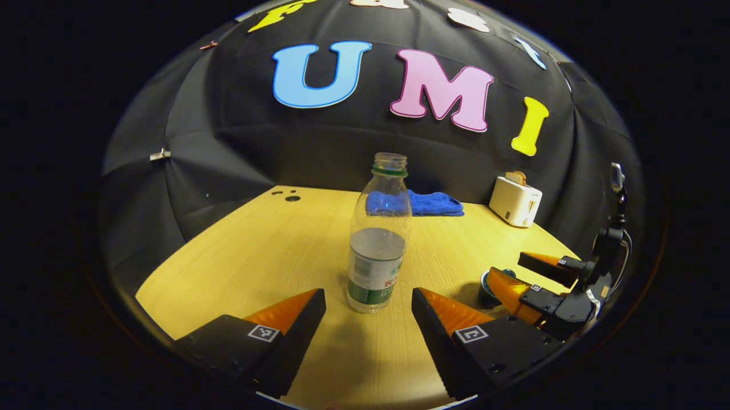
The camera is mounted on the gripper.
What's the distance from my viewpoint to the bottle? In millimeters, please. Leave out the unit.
159
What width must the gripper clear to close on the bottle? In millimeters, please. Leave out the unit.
56
